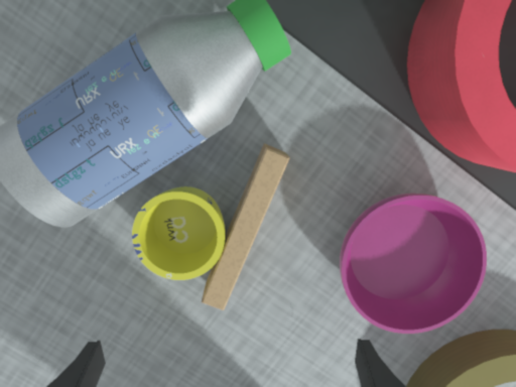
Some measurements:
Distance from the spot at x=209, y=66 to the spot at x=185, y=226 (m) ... 0.088m
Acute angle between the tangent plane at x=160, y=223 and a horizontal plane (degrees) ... 0°
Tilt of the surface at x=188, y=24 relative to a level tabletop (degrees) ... 48°
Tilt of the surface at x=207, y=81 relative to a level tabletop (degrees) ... 32°
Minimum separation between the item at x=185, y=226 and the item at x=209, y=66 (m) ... 0.009m
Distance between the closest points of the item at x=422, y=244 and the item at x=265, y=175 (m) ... 0.041m
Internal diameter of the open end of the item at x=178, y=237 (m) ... 0.036m
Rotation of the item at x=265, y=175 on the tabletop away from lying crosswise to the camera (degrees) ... 67°
